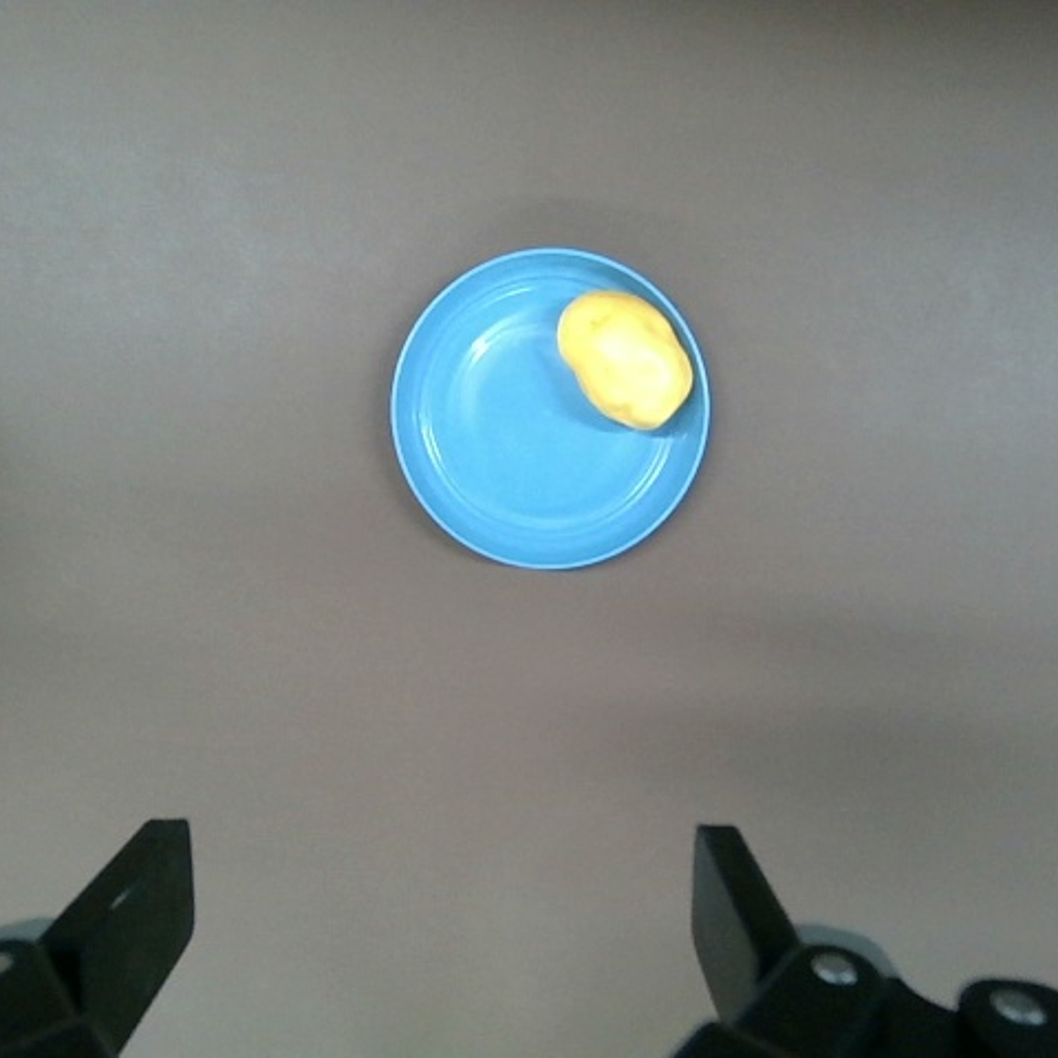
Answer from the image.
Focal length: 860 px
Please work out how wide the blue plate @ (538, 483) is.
20.0 cm.

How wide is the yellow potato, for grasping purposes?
6.2 cm.

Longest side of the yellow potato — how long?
9.0 cm.

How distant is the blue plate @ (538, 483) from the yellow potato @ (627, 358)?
10.2 cm.

